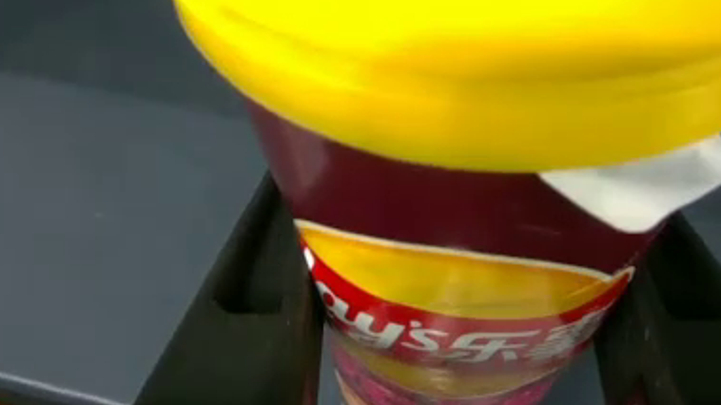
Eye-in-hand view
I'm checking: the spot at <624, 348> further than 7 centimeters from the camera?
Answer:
yes
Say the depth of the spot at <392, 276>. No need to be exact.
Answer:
8 centimeters
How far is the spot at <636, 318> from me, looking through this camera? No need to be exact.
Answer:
8 centimeters
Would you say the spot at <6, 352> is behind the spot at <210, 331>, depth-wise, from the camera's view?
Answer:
yes
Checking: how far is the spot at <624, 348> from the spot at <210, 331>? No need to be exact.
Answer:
6 centimeters
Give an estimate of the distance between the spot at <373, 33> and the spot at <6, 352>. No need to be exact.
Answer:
25 centimeters
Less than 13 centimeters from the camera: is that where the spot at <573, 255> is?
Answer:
yes
